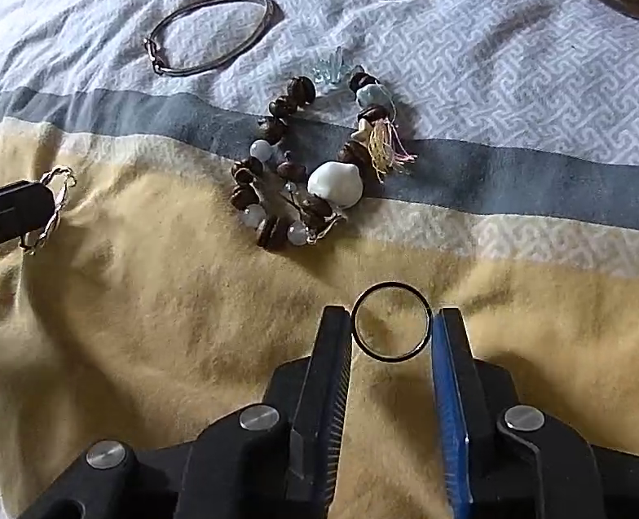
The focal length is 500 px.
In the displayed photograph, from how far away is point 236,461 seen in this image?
0.074 m

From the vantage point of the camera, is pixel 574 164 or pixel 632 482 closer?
pixel 632 482

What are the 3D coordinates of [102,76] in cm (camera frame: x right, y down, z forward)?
(-12.1, -9.4, 24.3)

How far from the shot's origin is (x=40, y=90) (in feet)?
0.890

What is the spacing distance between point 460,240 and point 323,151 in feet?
0.191

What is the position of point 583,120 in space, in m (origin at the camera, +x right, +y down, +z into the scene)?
(0.082, -0.042, 0.137)

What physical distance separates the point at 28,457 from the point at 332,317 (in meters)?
0.130

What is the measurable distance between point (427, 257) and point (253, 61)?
123mm

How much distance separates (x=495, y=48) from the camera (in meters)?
0.162

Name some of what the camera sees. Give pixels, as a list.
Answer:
- small ring (390, 321)

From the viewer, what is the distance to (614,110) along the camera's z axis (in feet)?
0.438

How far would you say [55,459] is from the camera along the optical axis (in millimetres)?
147

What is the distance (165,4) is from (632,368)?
0.289 metres

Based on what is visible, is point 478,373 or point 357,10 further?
point 357,10

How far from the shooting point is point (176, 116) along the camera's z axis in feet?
0.666

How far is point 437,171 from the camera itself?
0.151m

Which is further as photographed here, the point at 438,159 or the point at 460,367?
the point at 438,159

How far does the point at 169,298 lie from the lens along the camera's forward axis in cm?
16.3
